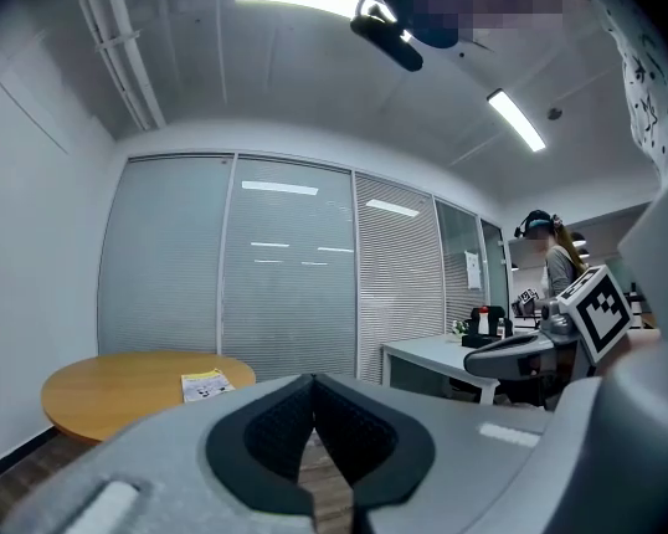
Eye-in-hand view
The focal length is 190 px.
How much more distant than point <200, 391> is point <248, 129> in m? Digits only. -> 1.0
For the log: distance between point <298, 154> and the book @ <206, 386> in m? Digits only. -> 1.9
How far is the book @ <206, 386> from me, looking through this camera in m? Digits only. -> 0.6
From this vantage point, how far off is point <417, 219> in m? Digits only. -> 2.1
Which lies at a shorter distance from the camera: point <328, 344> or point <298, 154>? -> point <328, 344>
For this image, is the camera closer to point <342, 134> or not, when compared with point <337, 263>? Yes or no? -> No
